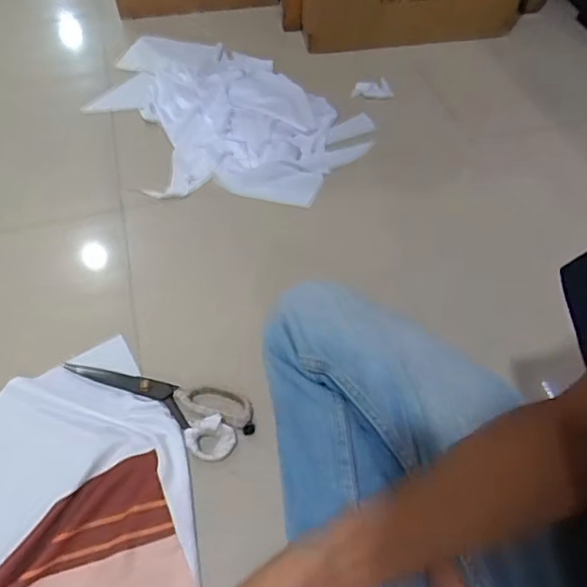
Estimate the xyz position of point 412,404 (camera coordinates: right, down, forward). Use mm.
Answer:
(116, 107, 590)

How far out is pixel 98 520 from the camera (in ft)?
2.088

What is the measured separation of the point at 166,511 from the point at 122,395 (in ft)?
0.478

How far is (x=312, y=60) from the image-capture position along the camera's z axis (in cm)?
113.5

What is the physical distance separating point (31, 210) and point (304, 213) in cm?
43.6

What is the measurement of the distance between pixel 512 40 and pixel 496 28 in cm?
6.9

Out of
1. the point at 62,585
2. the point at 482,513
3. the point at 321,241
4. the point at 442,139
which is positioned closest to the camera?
the point at 482,513

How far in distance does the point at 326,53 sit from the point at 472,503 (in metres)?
0.942

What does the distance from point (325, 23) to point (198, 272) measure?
0.608m

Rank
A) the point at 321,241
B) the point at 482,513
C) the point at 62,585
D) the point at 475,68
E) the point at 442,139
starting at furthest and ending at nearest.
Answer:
1. the point at 475,68
2. the point at 442,139
3. the point at 321,241
4. the point at 62,585
5. the point at 482,513

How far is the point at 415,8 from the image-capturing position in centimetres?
106.4

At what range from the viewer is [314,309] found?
0.625m

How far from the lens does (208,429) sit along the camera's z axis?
2.233ft

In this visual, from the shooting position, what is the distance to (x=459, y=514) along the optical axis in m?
0.447

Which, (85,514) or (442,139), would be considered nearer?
(85,514)

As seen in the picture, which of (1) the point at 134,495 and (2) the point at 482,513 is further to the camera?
(1) the point at 134,495

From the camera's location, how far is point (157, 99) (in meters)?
0.990

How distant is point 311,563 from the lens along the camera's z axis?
420 mm

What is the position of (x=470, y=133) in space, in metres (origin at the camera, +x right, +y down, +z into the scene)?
(0.338, -0.308, 1.072)

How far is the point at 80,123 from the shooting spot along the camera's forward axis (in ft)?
3.147

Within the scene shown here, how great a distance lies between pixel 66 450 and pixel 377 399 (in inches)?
14.47

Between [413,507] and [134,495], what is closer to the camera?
[413,507]

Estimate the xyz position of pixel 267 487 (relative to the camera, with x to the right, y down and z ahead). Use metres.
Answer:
(-0.031, 0.213, 0.671)
